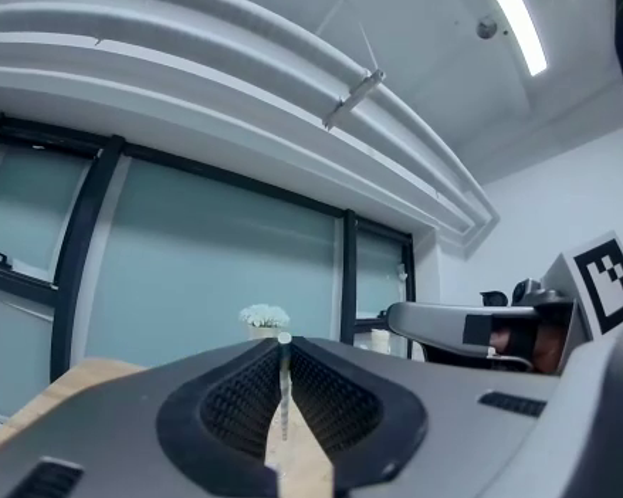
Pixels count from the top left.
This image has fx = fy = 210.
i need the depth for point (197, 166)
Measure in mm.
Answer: From the lens, point (197, 166) is about 1078 mm away.
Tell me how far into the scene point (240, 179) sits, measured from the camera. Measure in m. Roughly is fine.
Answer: Point (240, 179) sits 1.24 m from the camera.
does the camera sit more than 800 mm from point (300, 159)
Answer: yes
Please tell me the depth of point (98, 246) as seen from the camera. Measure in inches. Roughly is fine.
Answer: Point (98, 246) has a depth from the camera of 29 in.
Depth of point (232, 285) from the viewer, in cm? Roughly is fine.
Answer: Point (232, 285) is at a depth of 115 cm.
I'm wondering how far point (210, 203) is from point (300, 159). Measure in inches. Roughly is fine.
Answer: The estimated distance from point (210, 203) to point (300, 159) is 23 in.
